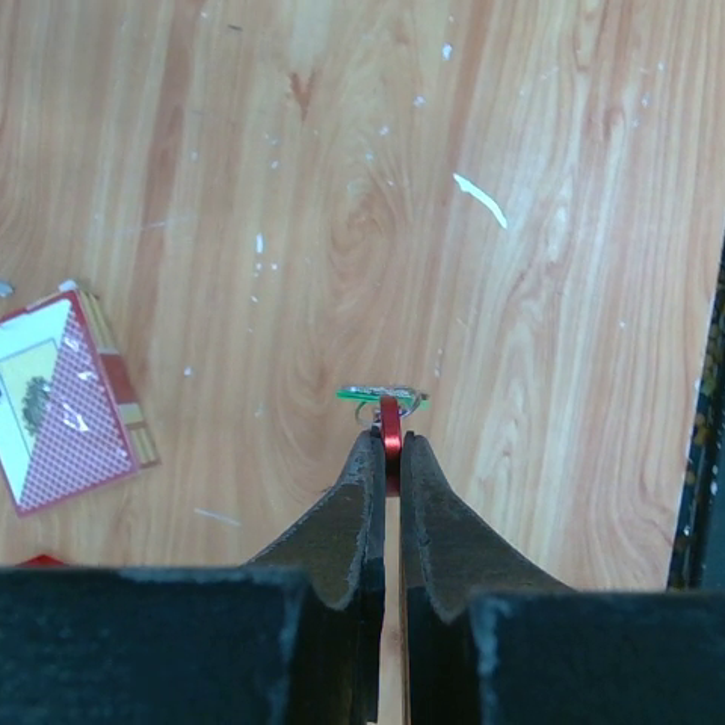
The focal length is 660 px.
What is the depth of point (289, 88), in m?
0.311
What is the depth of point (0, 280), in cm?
32.3
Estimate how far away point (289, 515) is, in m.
0.310
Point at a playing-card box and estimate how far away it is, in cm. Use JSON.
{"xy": [71, 438], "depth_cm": 29.8}
